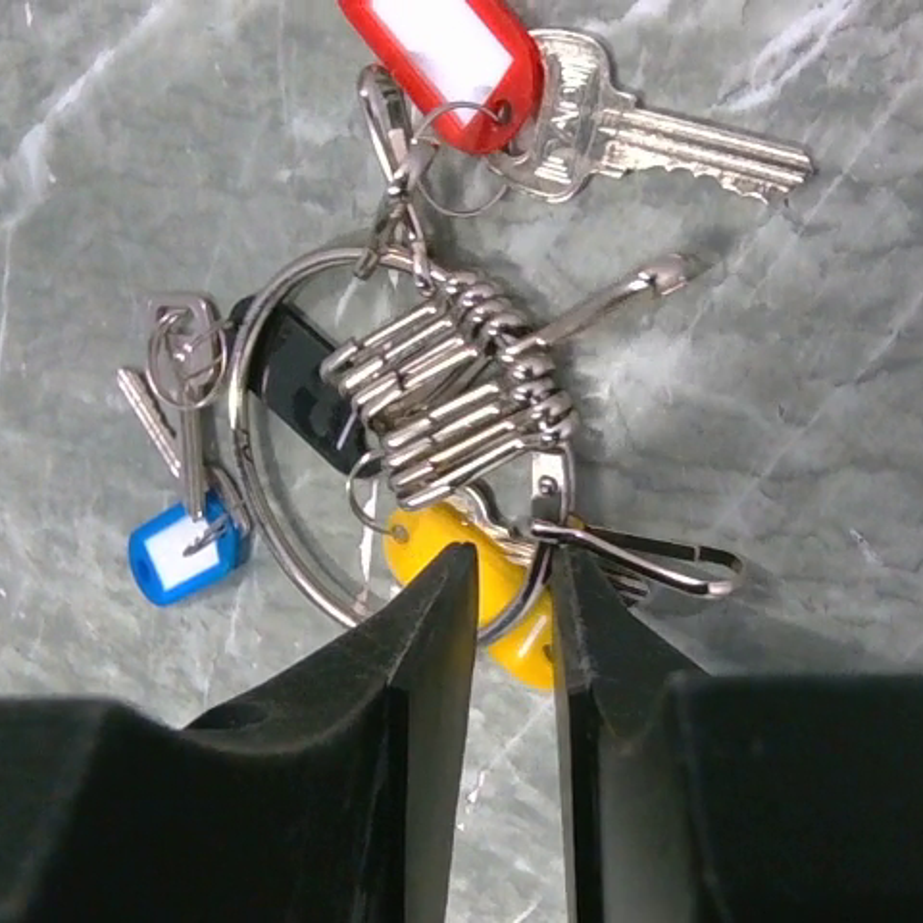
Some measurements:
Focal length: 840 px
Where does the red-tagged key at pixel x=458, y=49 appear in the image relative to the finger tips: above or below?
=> above
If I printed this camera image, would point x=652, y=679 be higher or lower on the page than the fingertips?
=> lower
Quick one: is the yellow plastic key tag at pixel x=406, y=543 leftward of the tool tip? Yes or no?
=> yes
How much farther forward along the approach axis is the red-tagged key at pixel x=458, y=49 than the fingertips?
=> 54 mm
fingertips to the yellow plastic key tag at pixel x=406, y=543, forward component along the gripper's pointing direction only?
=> 14 mm
